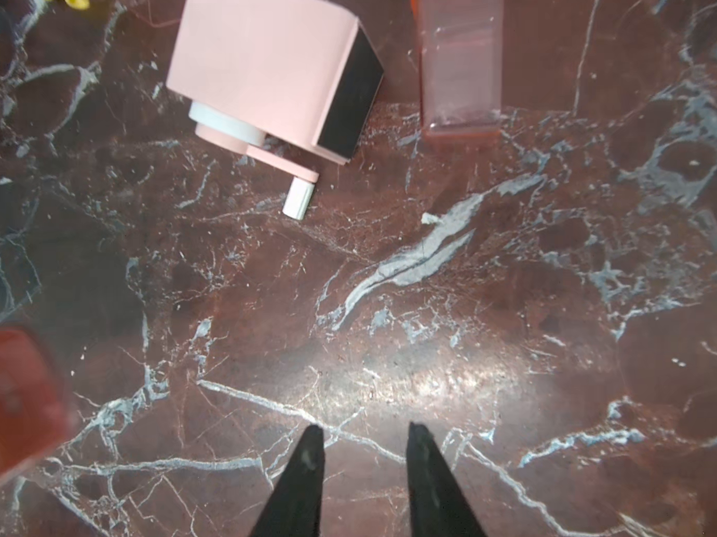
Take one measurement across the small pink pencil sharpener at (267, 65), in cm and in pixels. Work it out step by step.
Real span ≈ 8.0 cm
Edge pixels: (202, 138), (326, 0)
Span in pixels = √((326 − 202)² + (138 − 0)²) = 186 px
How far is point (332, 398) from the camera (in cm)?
19.9
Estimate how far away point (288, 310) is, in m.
0.202
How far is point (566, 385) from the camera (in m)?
0.169
